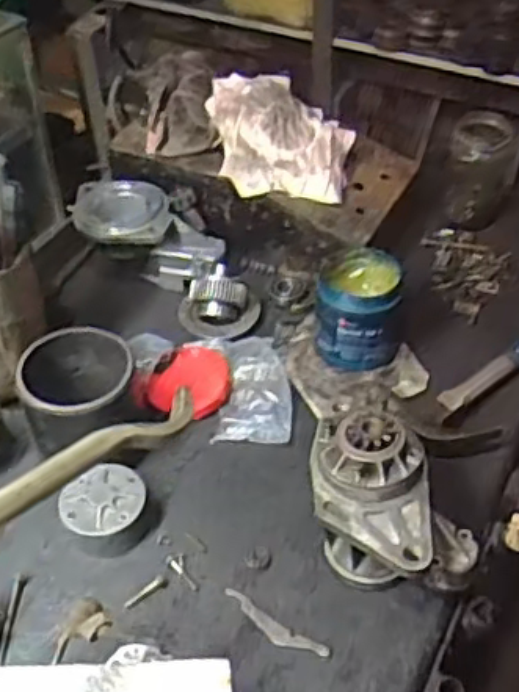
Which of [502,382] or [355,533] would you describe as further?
[502,382]

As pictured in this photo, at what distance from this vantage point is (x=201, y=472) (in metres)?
0.878

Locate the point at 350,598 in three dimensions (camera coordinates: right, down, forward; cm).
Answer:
(8.2, 22.7, 78.6)

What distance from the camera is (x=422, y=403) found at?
3.002 feet

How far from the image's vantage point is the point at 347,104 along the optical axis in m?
2.026

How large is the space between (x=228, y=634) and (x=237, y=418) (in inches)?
9.31

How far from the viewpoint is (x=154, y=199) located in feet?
3.494

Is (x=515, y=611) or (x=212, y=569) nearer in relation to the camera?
(x=212, y=569)

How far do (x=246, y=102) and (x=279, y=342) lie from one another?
288mm

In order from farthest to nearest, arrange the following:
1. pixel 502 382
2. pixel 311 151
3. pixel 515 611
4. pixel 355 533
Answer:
pixel 515 611 > pixel 311 151 > pixel 502 382 > pixel 355 533

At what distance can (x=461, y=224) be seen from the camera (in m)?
1.117

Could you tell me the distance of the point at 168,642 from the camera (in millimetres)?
755

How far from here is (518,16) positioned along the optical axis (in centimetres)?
169.5

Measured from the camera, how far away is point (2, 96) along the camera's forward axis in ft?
3.446

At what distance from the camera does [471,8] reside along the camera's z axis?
1.738 m

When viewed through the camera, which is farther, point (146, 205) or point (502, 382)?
point (146, 205)

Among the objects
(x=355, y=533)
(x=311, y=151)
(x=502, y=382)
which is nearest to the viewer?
(x=355, y=533)

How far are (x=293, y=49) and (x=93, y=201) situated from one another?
3.621 feet

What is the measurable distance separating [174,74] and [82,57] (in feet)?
0.417

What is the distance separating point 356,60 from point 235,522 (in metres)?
1.366

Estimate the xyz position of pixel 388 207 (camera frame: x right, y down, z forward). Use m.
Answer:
(0.154, -0.164, 1.066)

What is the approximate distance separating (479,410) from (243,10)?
1.399 m

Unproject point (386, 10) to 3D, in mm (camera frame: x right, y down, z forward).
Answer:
(276, -726, 1956)
